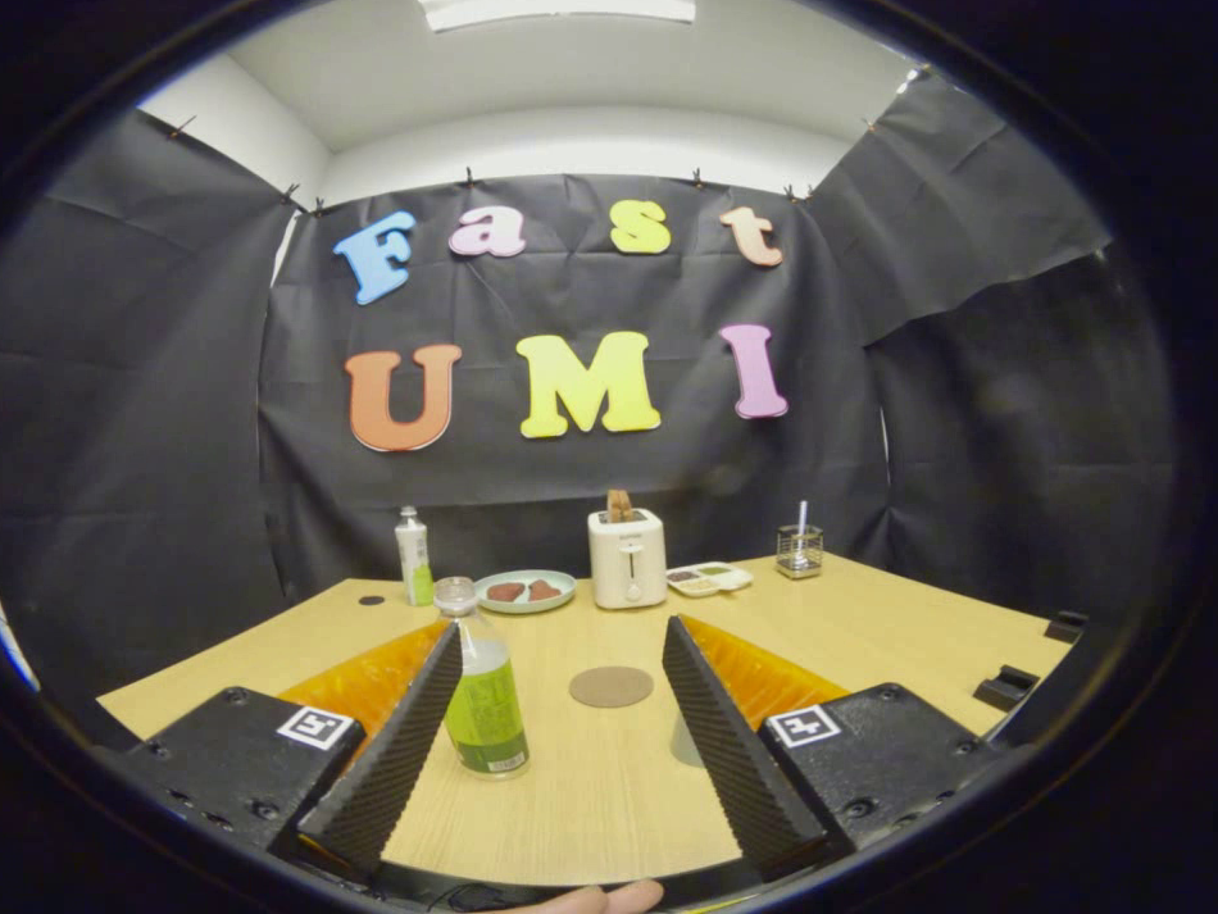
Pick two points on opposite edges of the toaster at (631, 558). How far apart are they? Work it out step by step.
Real size ≈ 12.3 cm
Edge pixels: (591, 562), (664, 555)
Size in pixels = √((664 − 591)² + (562 − 555)²) = 73 px
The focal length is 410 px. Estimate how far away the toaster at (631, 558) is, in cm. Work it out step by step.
Distance = focal length × real size / size in pixels = 410 × 12.3 / 73 = 69.1 cm
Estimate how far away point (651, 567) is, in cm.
65.9
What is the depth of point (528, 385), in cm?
100.1
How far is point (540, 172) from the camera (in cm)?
107.5
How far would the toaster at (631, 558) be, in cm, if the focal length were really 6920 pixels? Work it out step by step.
Distance = focal length × real size / size in pixels = 6920 × 12.3 / 73 = 1166.0 cm
